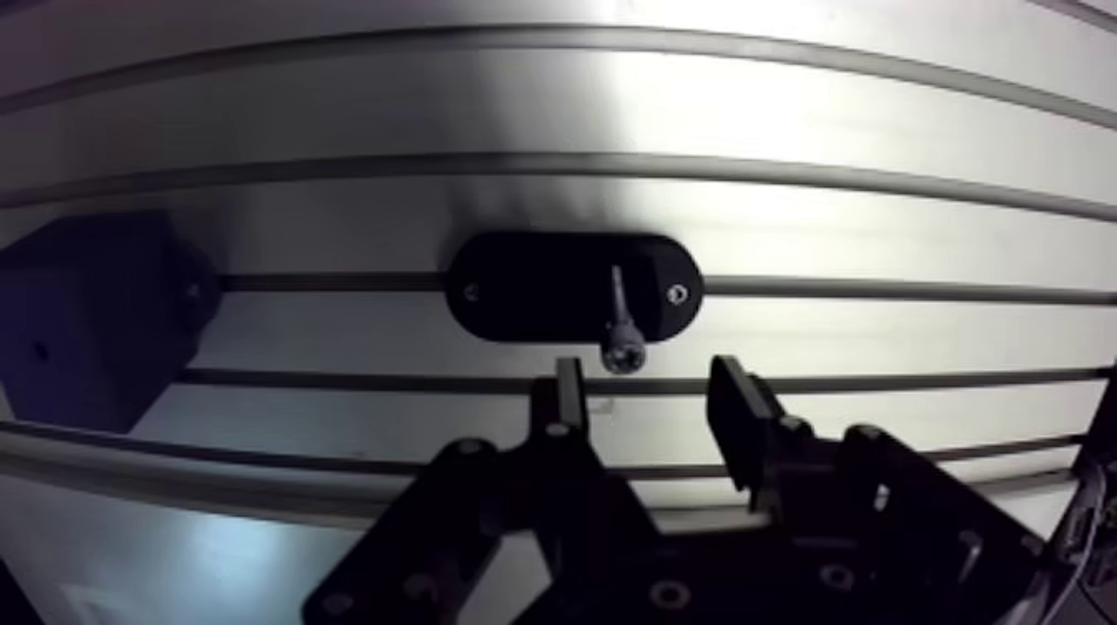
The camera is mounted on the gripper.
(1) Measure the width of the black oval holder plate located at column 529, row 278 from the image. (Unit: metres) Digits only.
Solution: 0.044
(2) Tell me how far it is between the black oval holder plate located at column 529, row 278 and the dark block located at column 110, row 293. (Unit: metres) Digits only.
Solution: 0.169
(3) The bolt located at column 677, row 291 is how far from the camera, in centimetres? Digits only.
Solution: 25.2
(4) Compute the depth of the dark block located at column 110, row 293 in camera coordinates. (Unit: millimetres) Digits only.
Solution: 210
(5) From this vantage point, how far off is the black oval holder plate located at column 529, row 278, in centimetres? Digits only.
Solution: 25.1
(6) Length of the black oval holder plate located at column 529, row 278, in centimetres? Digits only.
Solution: 10.4
